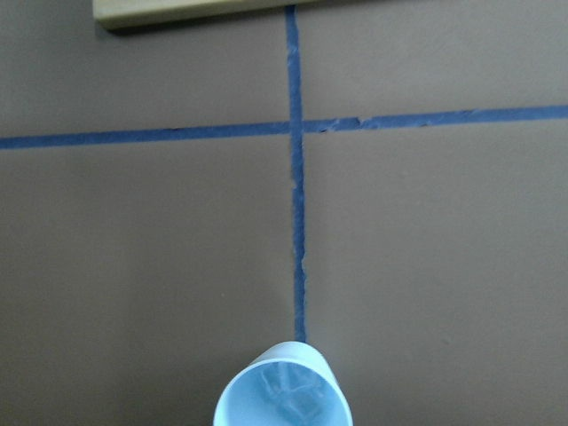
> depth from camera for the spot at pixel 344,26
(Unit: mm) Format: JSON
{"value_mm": 321}
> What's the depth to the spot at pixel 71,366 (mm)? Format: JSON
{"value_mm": 322}
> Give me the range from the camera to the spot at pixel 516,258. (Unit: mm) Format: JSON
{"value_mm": 301}
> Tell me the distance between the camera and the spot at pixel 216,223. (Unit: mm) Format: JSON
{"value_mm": 320}
